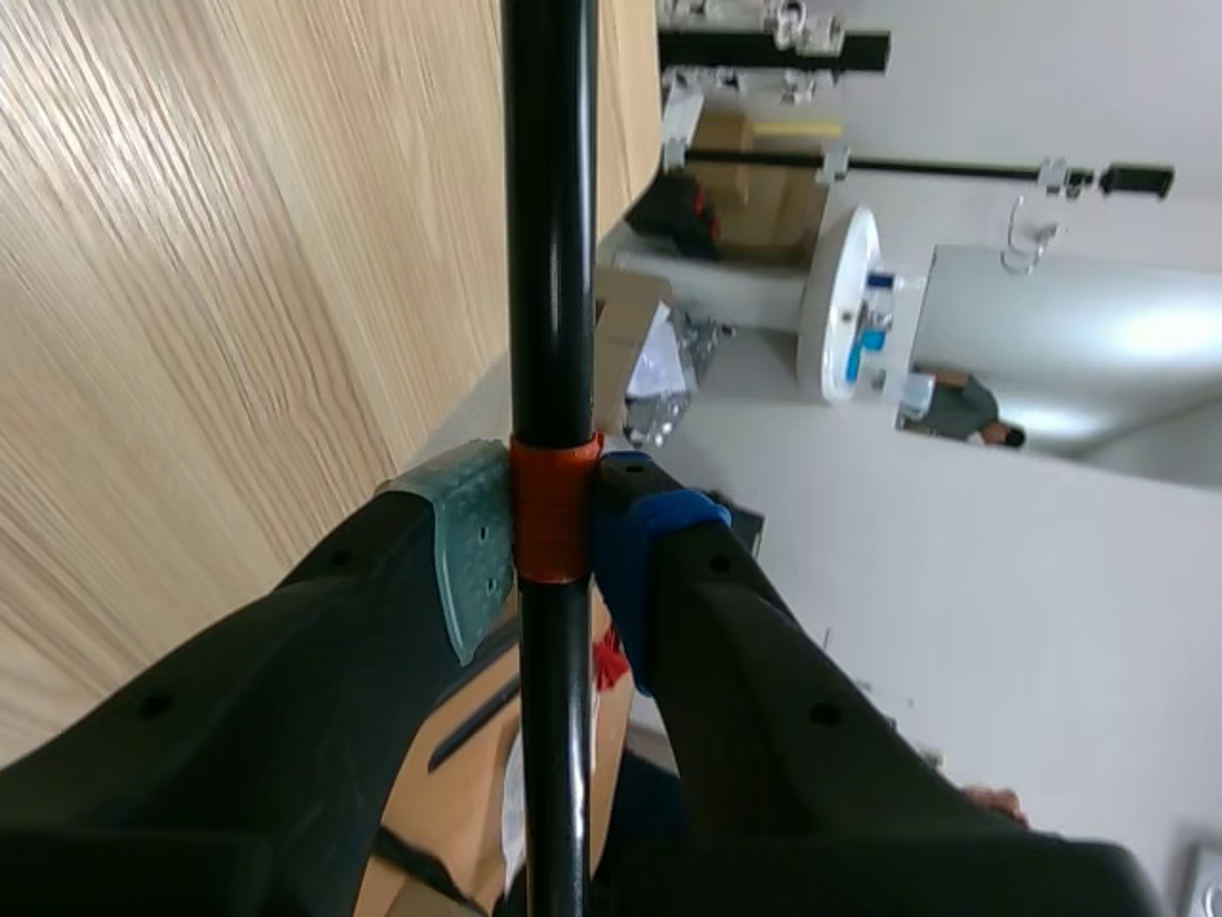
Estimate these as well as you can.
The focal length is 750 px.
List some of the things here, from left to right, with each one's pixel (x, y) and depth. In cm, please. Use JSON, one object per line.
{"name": "cardboard box", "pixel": [627, 304], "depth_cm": 211.8}
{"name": "clear plastic bag", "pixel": [680, 348], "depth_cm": 219.4}
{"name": "cardboard box", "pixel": [781, 216], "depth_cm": 224.4}
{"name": "white round basin", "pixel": [844, 255], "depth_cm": 196.4}
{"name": "mirror", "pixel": [1114, 367], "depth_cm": 211.8}

